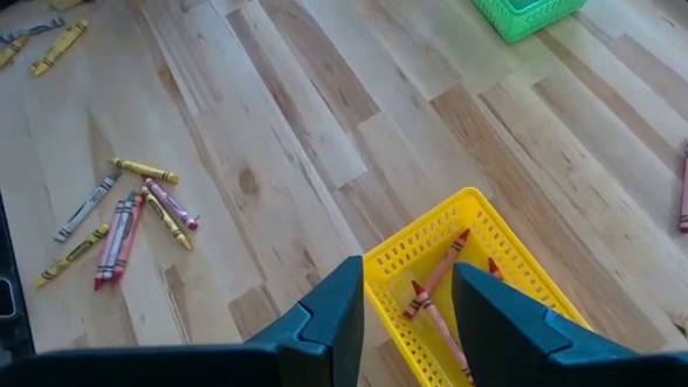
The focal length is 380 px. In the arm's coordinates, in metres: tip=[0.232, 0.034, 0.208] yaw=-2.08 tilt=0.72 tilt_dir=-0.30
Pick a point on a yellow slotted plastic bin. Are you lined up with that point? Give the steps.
Yellow slotted plastic bin: at (401, 261)
Where the gripper would land if lowered vertically: (441, 319)
Error right in the image ~ -0.031 m
Error up in the image ~ 0.047 m
Image right, in the arm's axes = (cos(yaw), sin(yaw)) = (cos(-2.08), sin(-2.08)) = (-0.487, -0.873)
Image up, in the arm's axes = (-sin(yaw), cos(yaw)) = (0.873, -0.487)
Move = error right * image right + error up * image up = -0.031 * (-0.487, -0.873) + 0.047 * (0.873, -0.487) = (0.056, 0.004) m
Target = tip + move = (0.232, 0.034) + (0.056, 0.004) = (0.288, 0.038) m
Length of the move = sqrt(0.056**2 + 0.004**2) = 0.056 m
Lined up (within 0.02 m)? 0.056 >= 0.02, so no
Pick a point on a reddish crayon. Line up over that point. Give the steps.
Reddish crayon: at (687, 216)
Where the gripper would land if lowered vertically: (441, 319)
Error right in the image ~ 0.204 m
Error up in the image ~ 0.080 m
Image right, in the arm's axes = (cos(yaw), sin(yaw)) = (cos(-2.08), sin(-2.08)) = (-0.487, -0.873)
Image up, in the arm's axes = (-sin(yaw), cos(yaw)) = (0.873, -0.487)
Move = error right * image right + error up * image up = 0.204 * (-0.487, -0.873) + 0.080 * (0.873, -0.487) = (-0.030, -0.217) m
Target = tip + move = (0.232, 0.034) + (-0.030, -0.217) = (0.202, -0.183) m
Length of the move = sqrt((-0.030)**2 + (-0.217)**2) = 0.219 m
Already lined up (within 0.02 m)? 0.219 >= 0.02, so no
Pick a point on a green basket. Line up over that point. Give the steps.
Green basket: at (516, 22)
Where the gripper would land if lowered vertically: (441, 319)
Error right in the image ~ 0.083 m
Error up in the image ~ 0.262 m
Image right, in the arm's axes = (cos(yaw), sin(yaw)) = (cos(-2.08), sin(-2.08)) = (-0.487, -0.873)
Image up, in the arm's axes = (-sin(yaw), cos(yaw)) = (0.873, -0.487)
Move = error right * image right + error up * image up = 0.083 * (-0.487, -0.873) + 0.262 * (0.873, -0.487) = (0.188, -0.200) m
Target = tip + move = (0.232, 0.034) + (0.188, -0.200) = (0.420, -0.166) m
Length of the move = sqrt(0.188**2 + (-0.200)**2) = 0.274 m
Already lined up (within 0.02 m)? 0.274 >= 0.02, so no
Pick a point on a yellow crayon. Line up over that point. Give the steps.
Yellow crayon: at (61, 264)
Where the gripper would land if lowered vertically: (441, 319)
Error right in the image ~ -0.375 m
Error up in the image ~ 0.055 m
Image right, in the arm's axes = (cos(yaw), sin(yaw)) = (cos(-2.08), sin(-2.08)) = (-0.487, -0.873)
Image up, in the arm's axes = (-sin(yaw), cos(yaw)) = (0.873, -0.487)
Move = error right * image right + error up * image up = -0.375 * (-0.487, -0.873) + 0.055 * (0.873, -0.487) = (0.231, 0.301) m
Target = tip + move = (0.232, 0.034) + (0.231, 0.301) = (0.463, 0.335) m
Length of the move = sqrt(0.231**2 + 0.301**2) = 0.379 m
Already lined up (within 0.02 m)? 0.379 >= 0.02, so no
